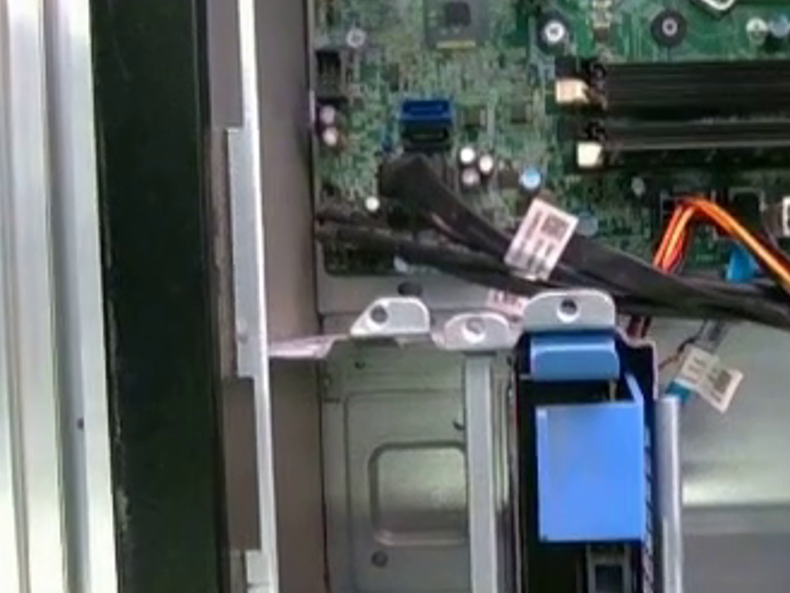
Measure the width of the blue block seen at (594, 490) from the image. Answer: Looks like 0.8 inches.
Please tell me the depth of the blue block seen at (594, 490) as seen from the camera. Answer: Roughly 7.2 inches.
